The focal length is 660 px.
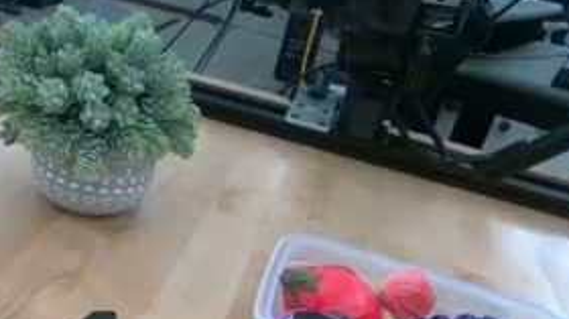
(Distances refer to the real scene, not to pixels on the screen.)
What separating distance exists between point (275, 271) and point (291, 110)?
435 millimetres

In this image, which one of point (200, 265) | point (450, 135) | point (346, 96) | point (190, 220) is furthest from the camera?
point (450, 135)

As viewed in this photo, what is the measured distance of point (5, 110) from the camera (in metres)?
0.43

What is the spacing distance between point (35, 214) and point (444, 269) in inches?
12.74

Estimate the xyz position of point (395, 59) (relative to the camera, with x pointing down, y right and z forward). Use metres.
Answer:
(-0.100, 0.109, 0.729)

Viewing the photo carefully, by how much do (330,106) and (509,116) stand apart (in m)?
0.43

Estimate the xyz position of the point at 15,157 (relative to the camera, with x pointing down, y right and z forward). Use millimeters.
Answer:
(-4, -228, 531)

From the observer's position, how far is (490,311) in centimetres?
41.1

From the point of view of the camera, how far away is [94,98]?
0.41 metres

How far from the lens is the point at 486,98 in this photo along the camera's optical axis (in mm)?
1147

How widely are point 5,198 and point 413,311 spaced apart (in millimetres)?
295

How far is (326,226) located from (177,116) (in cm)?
17.9

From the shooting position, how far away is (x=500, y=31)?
1301mm

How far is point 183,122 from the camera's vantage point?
46.6cm

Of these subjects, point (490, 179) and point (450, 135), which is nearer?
point (490, 179)

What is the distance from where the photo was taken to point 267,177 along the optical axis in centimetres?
64.0

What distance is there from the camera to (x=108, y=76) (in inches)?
16.96

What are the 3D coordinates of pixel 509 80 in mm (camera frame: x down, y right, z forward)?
(-118, 337, 1124)

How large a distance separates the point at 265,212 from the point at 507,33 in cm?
92.1

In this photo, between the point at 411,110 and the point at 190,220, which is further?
the point at 411,110

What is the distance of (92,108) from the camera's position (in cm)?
41.0

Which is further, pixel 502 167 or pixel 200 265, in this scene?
pixel 502 167

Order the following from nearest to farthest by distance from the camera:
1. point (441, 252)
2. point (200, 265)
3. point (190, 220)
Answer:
point (200, 265) < point (190, 220) < point (441, 252)
